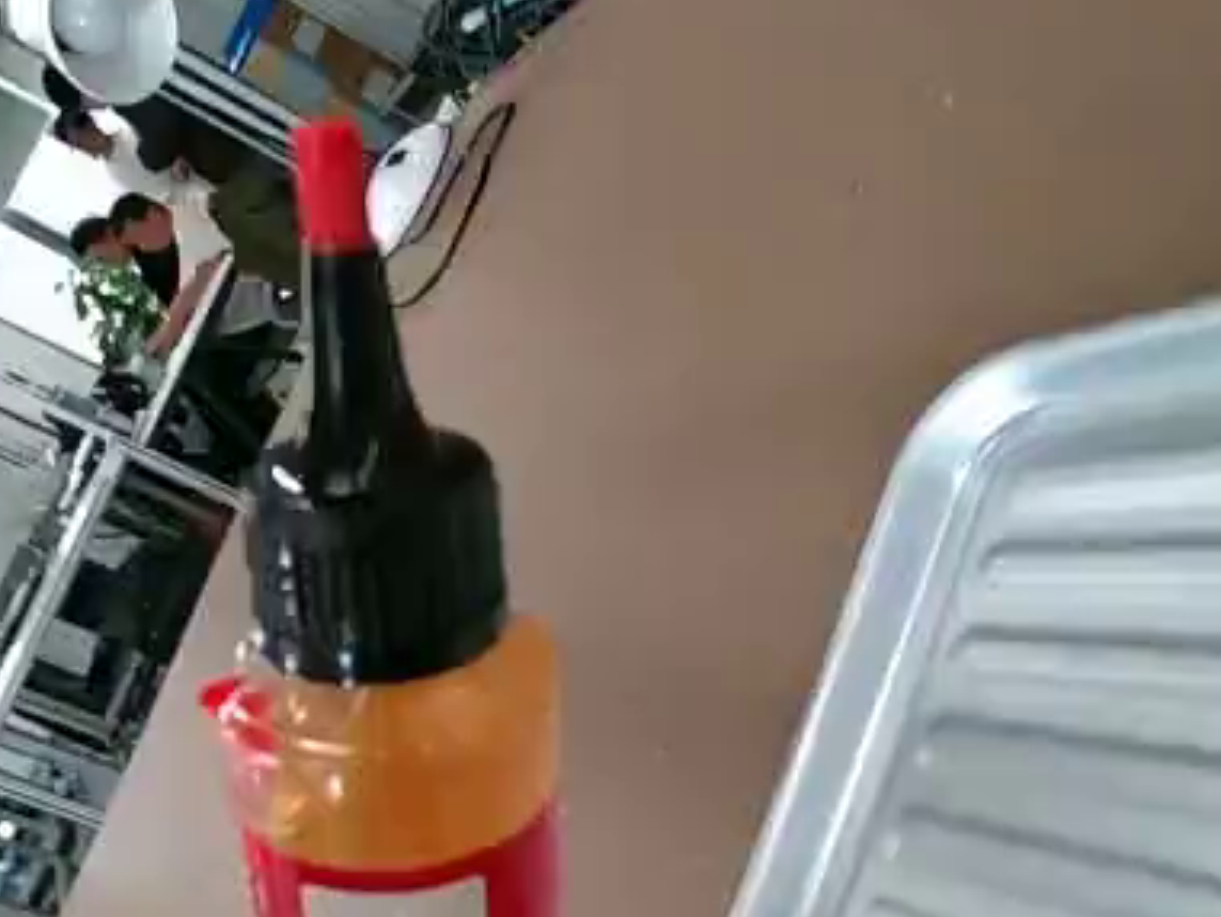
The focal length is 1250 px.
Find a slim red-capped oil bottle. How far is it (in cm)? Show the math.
Pixel: (392, 703)
Opposite edges: (230, 743), (557, 732)
Apparent size = √((557 - 230)² + (743 - 732)²) = 327 px
Actual size ≈ 2.9 cm
Depth = focal length · actual size / apparent size = 1250 · 2.9 / 327 = 11.1 cm
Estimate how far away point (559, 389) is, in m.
0.57
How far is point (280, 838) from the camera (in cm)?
10.7
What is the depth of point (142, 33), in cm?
97.1
